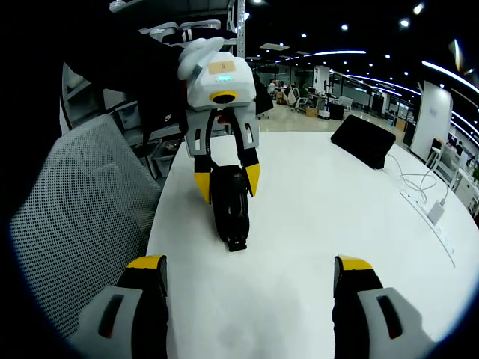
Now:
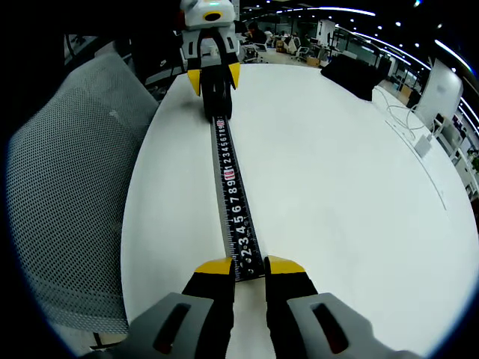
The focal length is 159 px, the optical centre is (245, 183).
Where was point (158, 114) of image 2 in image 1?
[161, 204]
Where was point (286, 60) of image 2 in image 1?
[286, 113]
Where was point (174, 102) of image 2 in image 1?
[179, 190]
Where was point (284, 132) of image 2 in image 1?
[305, 248]
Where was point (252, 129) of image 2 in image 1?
[271, 246]
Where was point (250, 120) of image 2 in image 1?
[267, 231]
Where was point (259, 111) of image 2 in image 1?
[276, 217]
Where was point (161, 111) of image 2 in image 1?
[165, 201]
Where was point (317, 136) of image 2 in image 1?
[338, 246]
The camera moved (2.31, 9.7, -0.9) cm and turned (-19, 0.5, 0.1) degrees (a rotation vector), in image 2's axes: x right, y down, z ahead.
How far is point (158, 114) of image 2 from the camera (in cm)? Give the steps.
Match in image 1: (161, 204)
Lens distortion: too large to triangulate
Depth by eye ~ 27.7 cm
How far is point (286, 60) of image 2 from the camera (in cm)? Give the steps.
Match in image 1: (286, 113)
Lens distortion: too large to triangulate
Depth by eye ~ 319.5 cm
